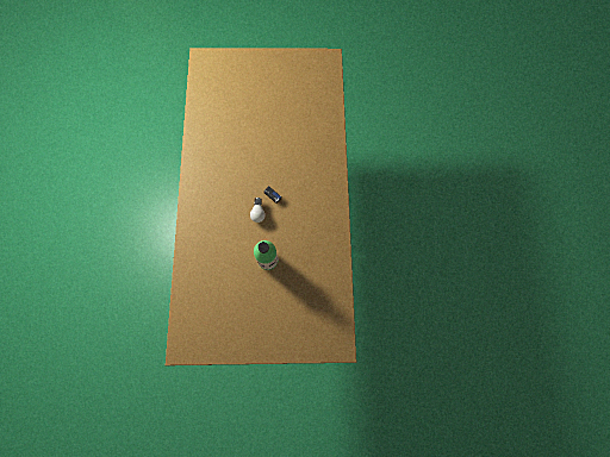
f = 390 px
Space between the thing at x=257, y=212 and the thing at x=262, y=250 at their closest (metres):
0.091
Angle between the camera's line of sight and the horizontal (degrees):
74
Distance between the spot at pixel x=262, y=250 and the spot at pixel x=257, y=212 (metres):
0.208
